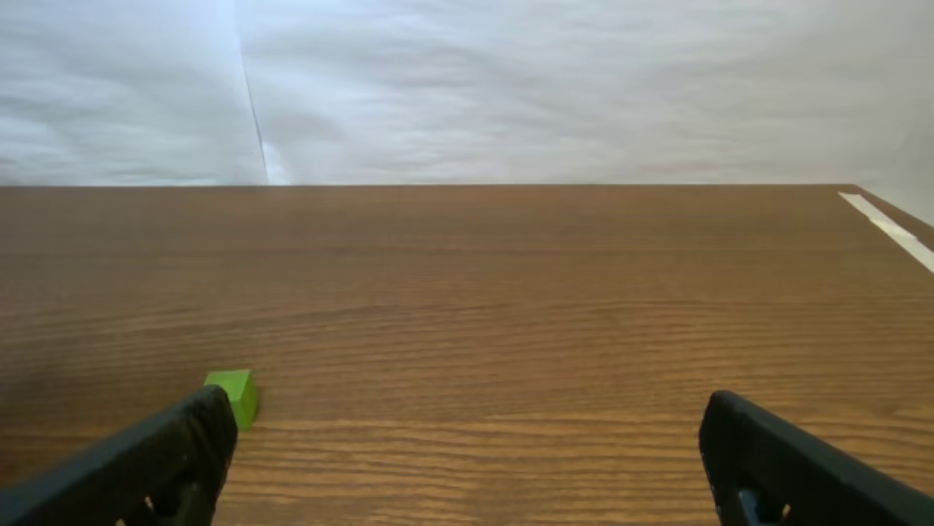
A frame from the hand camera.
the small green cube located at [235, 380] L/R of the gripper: left
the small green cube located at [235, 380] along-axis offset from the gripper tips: 15.5 centimetres
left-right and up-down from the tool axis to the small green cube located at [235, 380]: 14.8 centimetres left, then 13.1 centimetres down
